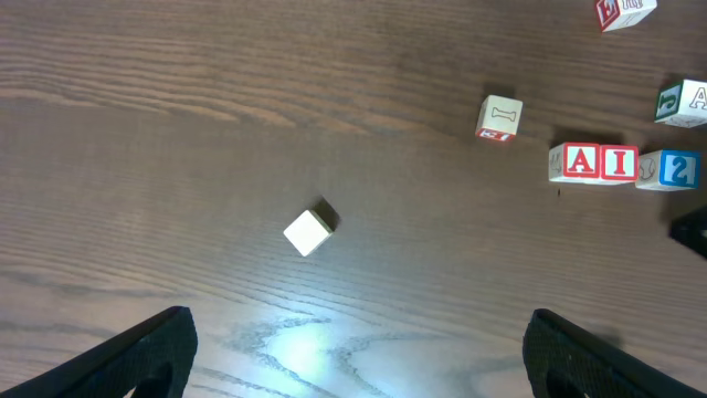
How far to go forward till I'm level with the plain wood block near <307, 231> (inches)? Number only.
8.0
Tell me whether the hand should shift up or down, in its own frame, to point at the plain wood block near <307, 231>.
down
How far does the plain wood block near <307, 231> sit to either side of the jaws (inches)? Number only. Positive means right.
-1.7
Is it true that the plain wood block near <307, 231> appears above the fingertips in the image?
yes
